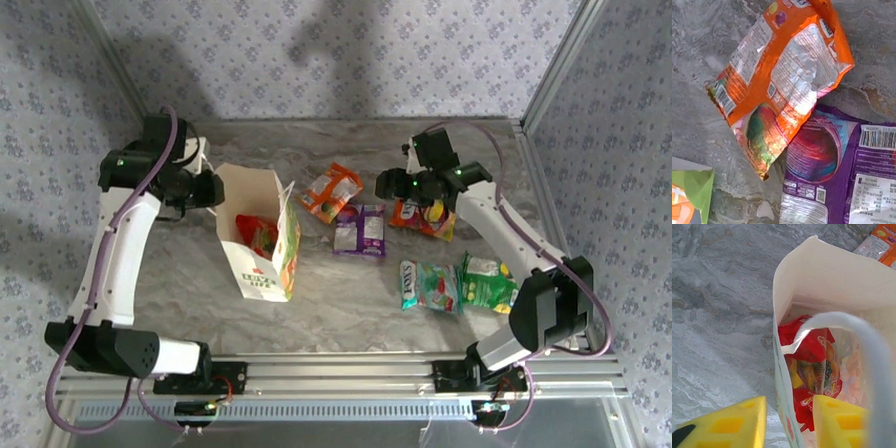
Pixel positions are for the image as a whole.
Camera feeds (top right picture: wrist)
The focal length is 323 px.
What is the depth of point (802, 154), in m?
0.276
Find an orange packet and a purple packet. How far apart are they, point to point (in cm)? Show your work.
Orange packet: at (780, 64), depth ≈ 27.4 cm
Purple packet: at (854, 204), depth ≈ 24.8 cm
Offset across the image ≈ 13.0 cm
Depth offset = 27.4 − 24.8 = 2.6 cm
Distance = √(offset across the image² + depth offset²) = √(13.0² + 2.6²) = 13.3 cm
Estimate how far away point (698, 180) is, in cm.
32.6
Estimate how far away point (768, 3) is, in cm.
33.9
